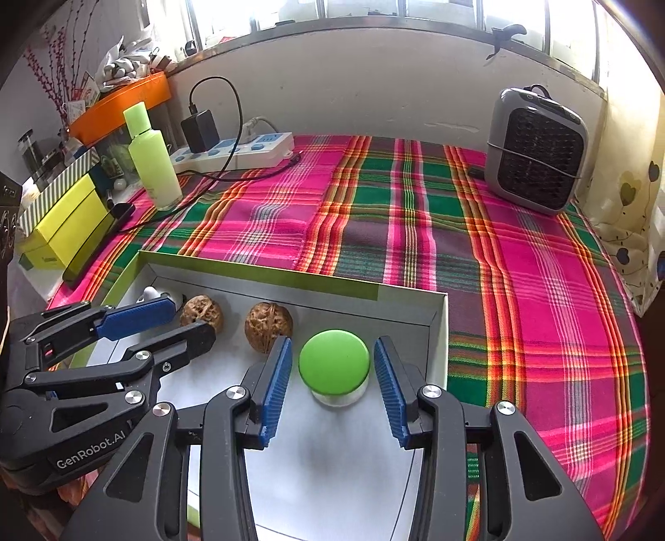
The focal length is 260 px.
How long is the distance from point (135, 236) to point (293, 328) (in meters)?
0.268

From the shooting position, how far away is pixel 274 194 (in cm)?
26.7

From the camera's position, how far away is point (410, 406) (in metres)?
0.071

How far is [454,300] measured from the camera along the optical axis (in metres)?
0.163

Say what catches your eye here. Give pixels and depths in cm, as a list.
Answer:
- green-lidded jar (335, 368): 11.1 cm

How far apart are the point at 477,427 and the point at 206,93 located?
65.5 cm

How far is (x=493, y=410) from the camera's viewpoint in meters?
0.064

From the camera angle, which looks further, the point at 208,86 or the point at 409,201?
the point at 208,86

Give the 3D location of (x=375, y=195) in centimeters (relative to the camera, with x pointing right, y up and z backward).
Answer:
(4.7, 8.5, -25.0)

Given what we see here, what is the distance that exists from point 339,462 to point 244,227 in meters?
0.211

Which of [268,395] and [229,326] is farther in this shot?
[229,326]

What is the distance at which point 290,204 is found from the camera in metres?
0.252

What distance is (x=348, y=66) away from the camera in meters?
0.336

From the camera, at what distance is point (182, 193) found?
1.019 feet

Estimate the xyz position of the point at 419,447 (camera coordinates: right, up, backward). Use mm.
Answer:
(28, -53, -64)

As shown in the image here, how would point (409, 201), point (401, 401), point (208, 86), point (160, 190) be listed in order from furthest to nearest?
1. point (208, 86)
2. point (160, 190)
3. point (409, 201)
4. point (401, 401)

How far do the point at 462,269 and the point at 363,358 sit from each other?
0.384 ft

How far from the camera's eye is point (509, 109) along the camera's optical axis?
162 mm
